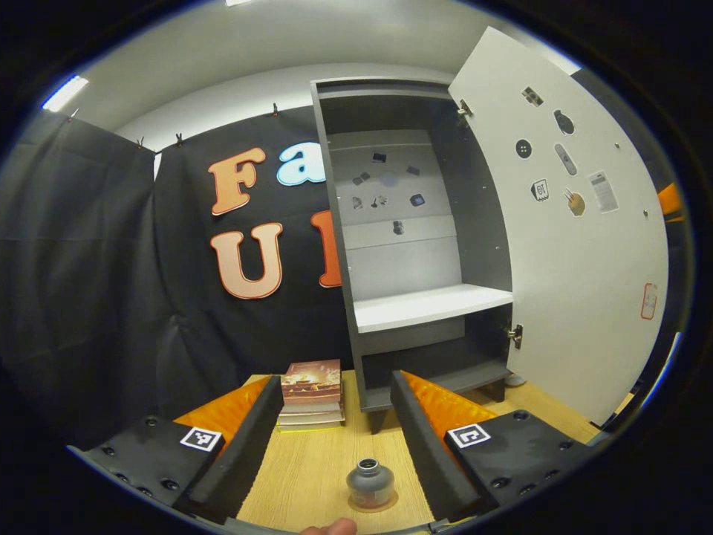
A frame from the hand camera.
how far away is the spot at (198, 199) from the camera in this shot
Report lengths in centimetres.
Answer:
88.2 centimetres
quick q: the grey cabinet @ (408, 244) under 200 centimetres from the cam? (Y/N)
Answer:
Y
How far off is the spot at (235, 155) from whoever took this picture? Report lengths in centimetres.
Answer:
90.1 centimetres
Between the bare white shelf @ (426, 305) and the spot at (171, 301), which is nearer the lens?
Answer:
The bare white shelf @ (426, 305)
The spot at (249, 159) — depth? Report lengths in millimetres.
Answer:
905 millimetres
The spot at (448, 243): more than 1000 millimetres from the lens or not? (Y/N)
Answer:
N
